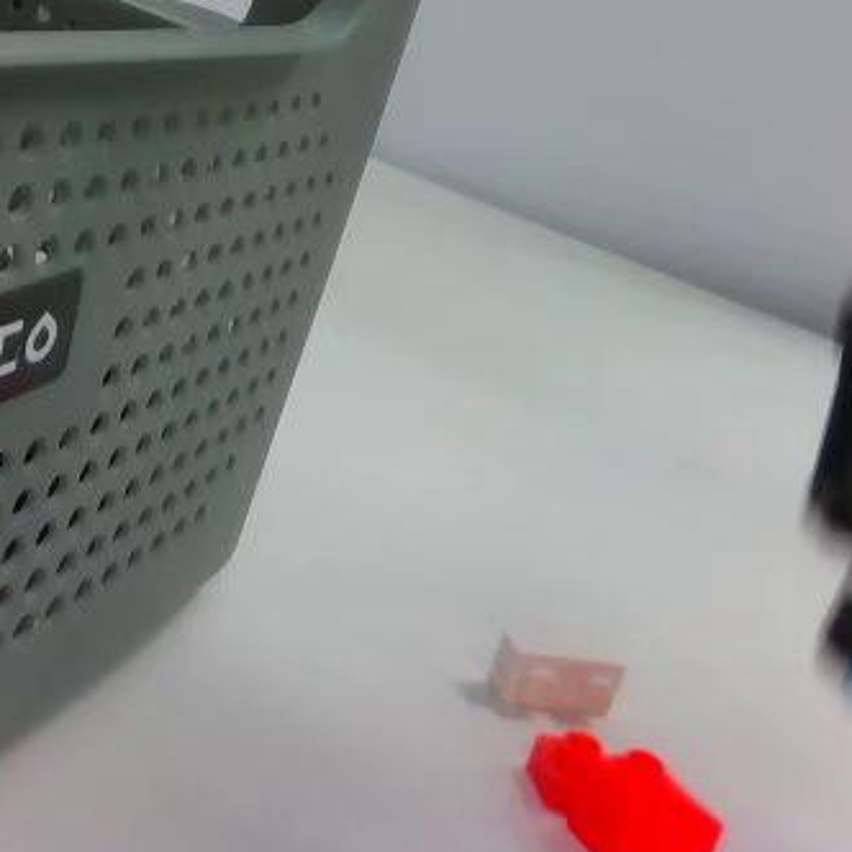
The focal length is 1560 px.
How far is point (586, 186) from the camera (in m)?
0.876
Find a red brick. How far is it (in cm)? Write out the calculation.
Position in the image: (619, 801)
Endpoints: (535, 795), (691, 795)
Size in the image = 691 - 535 = 156 px
Actual size ≈ 3.5 cm
Distance from the camera = focal length · actual size / size in the image = 1560 · 3.5 / 156 = 35.0 cm
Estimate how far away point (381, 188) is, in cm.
86.7
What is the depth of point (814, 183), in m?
0.823
